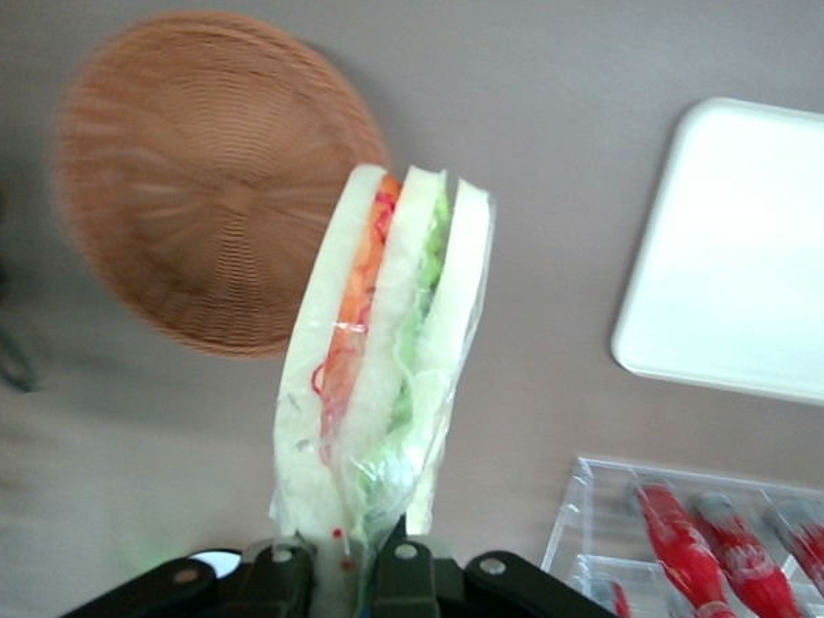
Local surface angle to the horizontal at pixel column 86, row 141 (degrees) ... 54°
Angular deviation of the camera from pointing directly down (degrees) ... 21°
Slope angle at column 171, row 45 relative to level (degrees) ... 57°
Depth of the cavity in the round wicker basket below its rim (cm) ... 4.9cm
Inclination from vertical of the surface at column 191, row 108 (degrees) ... 81°
